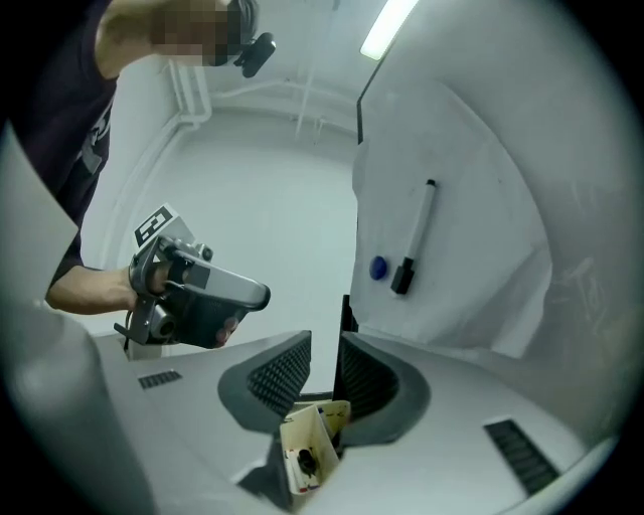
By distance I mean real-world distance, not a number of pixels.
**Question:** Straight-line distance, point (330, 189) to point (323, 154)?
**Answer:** About 0.58 metres.

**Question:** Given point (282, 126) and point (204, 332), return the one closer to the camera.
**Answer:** Pretty sure it's point (204, 332).

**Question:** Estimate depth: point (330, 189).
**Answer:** About 1.74 metres from the camera.

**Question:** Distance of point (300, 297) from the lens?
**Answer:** The camera is 1.41 metres from point (300, 297).

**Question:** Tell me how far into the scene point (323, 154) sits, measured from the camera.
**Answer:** Point (323, 154) sits about 1.82 metres away.

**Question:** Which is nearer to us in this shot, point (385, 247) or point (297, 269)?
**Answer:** point (385, 247)

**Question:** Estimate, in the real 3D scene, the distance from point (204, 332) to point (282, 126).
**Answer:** roughly 2.56 metres

